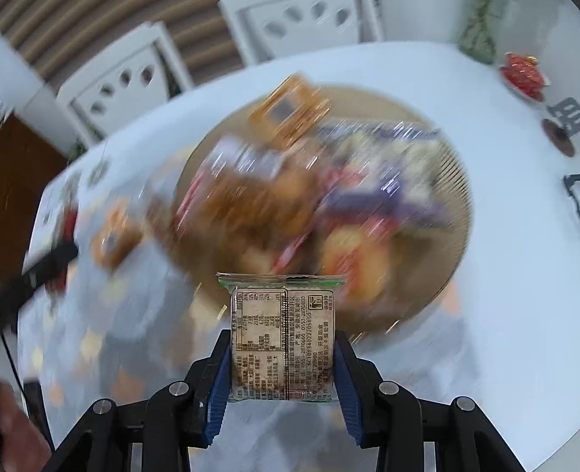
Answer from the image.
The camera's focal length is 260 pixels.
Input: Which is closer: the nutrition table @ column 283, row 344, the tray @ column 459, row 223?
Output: nutrition table
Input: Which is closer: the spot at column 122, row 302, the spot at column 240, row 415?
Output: spot at column 240, row 415
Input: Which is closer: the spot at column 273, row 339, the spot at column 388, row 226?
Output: spot at column 273, row 339
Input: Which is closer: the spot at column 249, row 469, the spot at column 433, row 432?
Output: spot at column 433, row 432
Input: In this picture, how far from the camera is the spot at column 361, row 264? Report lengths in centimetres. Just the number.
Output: 19.0
